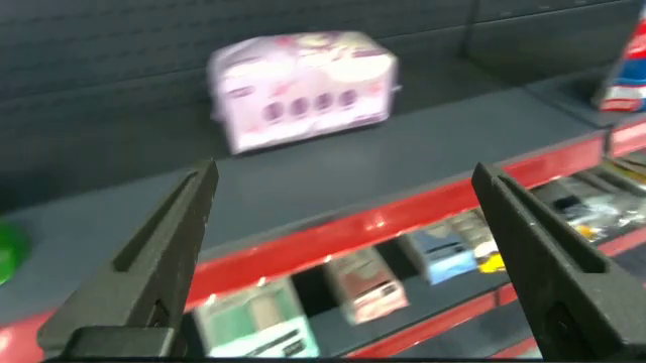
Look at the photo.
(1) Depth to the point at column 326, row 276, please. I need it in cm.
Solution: 76.4 centimetres
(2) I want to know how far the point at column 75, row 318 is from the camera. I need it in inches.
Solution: 2.6 inches
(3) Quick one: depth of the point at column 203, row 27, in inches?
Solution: 18.6 inches
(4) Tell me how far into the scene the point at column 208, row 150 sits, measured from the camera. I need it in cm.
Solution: 43.4 centimetres
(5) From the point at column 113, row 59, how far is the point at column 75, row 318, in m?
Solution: 0.498 metres
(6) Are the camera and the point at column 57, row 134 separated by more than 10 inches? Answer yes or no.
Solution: yes
